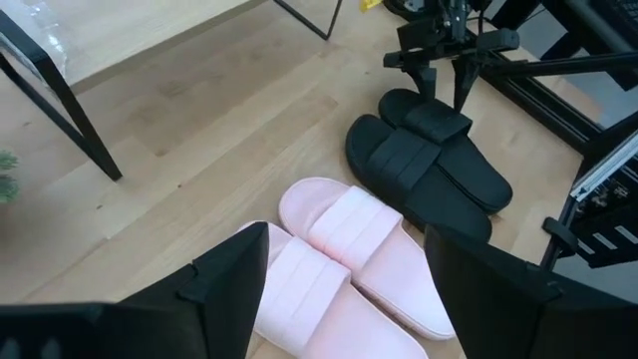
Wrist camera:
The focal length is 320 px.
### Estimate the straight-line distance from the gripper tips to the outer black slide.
~40.1 centimetres

